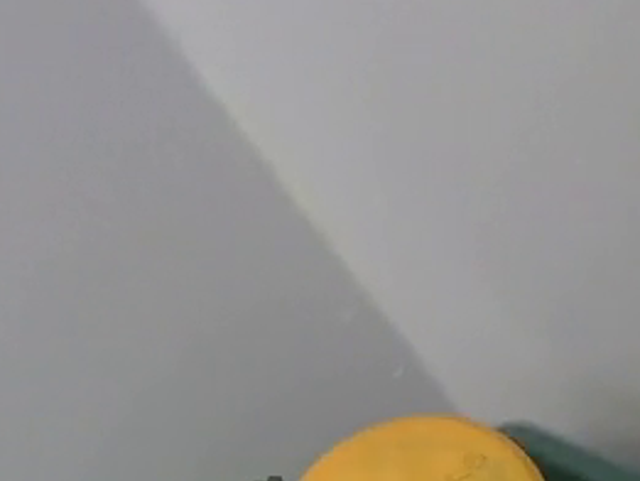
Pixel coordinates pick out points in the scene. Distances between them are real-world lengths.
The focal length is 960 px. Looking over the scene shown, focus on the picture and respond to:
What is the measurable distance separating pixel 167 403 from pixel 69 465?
0.050m

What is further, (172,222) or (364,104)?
(172,222)

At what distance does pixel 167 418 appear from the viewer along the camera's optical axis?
1.481 ft

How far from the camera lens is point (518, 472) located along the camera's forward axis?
122 millimetres

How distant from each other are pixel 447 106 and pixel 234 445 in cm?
20.8

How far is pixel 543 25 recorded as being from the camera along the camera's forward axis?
28.5cm

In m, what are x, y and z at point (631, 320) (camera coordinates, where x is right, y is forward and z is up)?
(0.113, 0.339, -0.028)

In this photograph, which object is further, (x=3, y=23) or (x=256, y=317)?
(x=256, y=317)

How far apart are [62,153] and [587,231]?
230mm

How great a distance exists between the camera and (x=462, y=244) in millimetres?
394

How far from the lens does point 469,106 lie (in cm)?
33.4

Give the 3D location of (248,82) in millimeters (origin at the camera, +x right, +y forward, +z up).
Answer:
(-29, 440, 67)

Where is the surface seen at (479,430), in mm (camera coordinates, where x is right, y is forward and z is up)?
(22, 129, -26)

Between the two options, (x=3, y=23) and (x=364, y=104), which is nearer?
(x=364, y=104)

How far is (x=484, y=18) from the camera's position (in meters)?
0.303

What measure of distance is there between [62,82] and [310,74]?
4.37 inches

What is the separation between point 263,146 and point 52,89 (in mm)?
92

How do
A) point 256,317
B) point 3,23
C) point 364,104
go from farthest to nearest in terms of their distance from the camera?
point 256,317
point 3,23
point 364,104

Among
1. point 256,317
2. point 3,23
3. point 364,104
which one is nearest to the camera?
point 364,104

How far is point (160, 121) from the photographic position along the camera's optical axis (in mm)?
456

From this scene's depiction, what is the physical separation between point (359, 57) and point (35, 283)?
0.171 metres

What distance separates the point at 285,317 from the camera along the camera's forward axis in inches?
18.84

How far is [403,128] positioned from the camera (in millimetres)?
374
